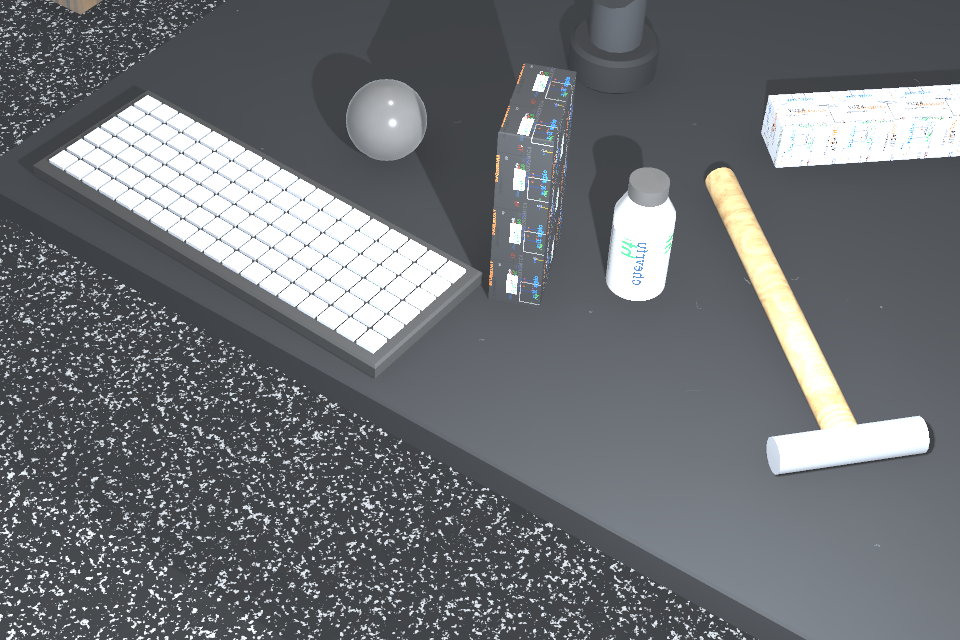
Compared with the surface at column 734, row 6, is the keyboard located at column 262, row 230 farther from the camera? no
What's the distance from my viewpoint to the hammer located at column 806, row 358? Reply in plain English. I'd say 1.21 m.
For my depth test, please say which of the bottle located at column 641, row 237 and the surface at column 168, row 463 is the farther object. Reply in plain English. The more distant is the surface at column 168, row 463.
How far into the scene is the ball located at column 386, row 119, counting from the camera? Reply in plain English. The depth is 1.34 m.
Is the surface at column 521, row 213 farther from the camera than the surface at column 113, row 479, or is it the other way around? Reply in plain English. The surface at column 113, row 479 is farther.
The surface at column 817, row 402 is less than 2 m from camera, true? yes
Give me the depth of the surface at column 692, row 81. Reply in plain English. 1.48 m.
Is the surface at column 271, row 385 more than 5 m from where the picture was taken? no
